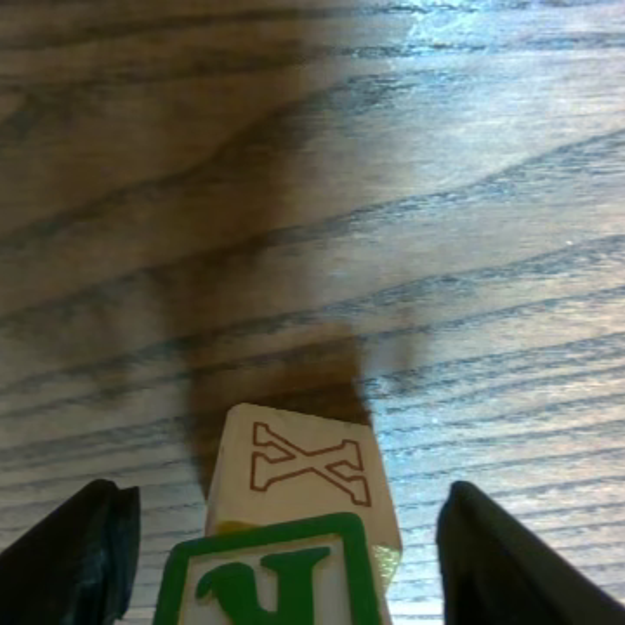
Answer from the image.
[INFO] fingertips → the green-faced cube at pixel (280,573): 20 millimetres
